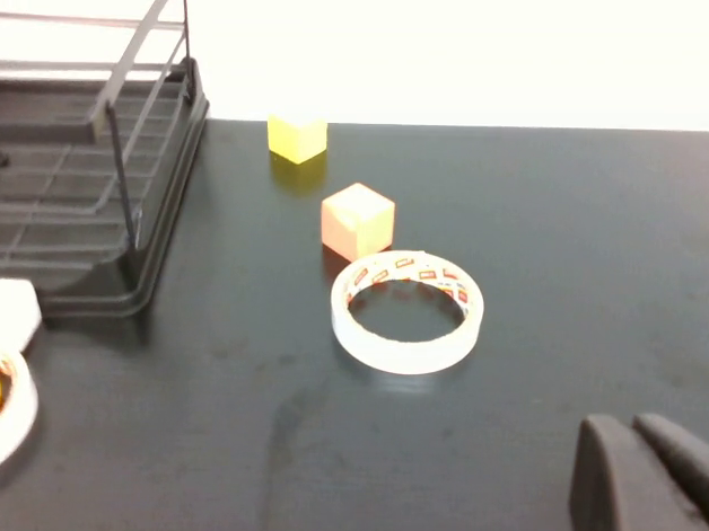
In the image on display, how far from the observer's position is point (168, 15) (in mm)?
639

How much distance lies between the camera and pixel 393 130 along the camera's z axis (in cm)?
64.7

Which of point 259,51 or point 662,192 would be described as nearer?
point 662,192

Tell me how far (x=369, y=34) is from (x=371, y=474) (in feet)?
1.419

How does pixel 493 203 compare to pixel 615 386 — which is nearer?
pixel 615 386

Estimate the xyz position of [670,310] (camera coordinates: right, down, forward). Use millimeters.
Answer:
(212, 31, 464)

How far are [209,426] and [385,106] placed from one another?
1.343 ft

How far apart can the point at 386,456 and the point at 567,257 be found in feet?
0.744

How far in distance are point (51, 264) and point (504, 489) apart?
1.022ft

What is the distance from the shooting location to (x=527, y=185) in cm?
58.4

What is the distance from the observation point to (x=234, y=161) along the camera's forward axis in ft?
1.935

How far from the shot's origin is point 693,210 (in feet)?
1.854

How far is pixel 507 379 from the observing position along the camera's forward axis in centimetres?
40.9

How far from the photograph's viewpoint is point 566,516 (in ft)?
1.109

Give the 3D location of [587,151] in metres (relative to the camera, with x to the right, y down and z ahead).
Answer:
(0.214, -0.105, 0.635)

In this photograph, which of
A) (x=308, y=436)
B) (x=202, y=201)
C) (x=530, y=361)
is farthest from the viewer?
(x=202, y=201)

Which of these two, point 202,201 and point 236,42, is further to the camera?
point 236,42

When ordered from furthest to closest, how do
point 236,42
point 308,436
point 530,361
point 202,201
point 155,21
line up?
1. point 236,42
2. point 202,201
3. point 155,21
4. point 530,361
5. point 308,436

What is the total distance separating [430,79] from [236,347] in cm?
36.7

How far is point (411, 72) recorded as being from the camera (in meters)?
0.664

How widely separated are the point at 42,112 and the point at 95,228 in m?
0.203

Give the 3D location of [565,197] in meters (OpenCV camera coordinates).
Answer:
(0.174, -0.056, 0.571)

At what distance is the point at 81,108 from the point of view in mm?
638
